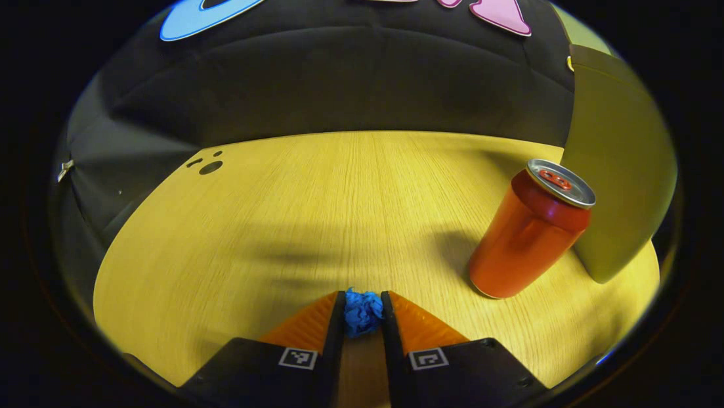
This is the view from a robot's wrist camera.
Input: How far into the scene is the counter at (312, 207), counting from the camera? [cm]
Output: roughly 22.7 cm
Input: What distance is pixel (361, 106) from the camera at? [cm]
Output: roughly 35.2 cm
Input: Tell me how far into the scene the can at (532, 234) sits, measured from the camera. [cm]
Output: roughly 9.1 cm
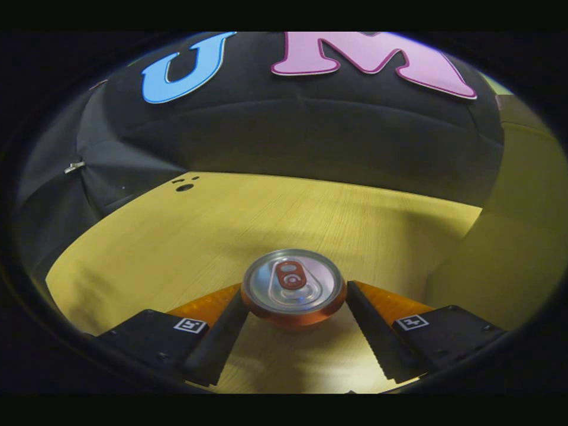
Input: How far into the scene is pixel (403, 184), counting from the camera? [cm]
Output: roughly 40.8 cm
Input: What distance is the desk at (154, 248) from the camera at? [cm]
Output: roughly 30.2 cm
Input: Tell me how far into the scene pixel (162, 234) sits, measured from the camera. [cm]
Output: roughly 34.4 cm
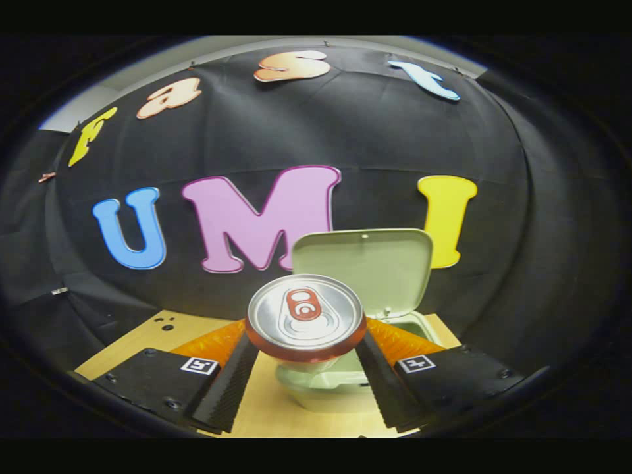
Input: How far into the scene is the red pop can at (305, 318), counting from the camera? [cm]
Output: roughly 9.5 cm
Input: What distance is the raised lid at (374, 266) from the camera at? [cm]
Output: roughly 29.6 cm
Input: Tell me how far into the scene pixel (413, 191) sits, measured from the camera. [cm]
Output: roughly 42.5 cm
